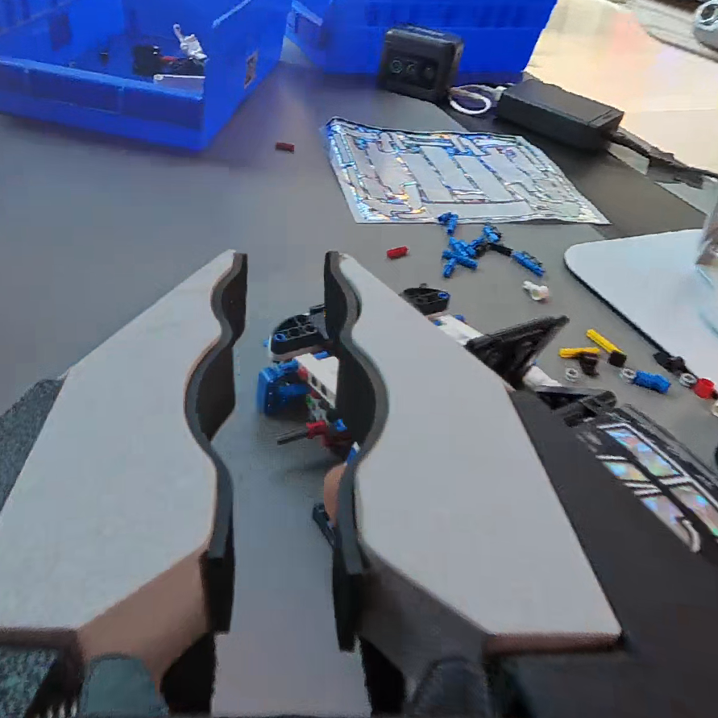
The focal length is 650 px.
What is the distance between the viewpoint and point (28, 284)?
0.34 m

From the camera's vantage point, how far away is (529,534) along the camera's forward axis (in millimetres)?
77

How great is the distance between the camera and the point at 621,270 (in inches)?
18.01

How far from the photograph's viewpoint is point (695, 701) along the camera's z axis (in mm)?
64

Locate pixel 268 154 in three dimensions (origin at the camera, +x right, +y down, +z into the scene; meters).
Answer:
(-0.078, -0.170, 0.516)

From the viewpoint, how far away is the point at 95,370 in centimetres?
9.4

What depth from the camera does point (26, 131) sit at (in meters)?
0.48

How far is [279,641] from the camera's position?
9.07 inches

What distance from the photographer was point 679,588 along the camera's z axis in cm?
7.3

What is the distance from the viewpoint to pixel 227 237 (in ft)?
1.36
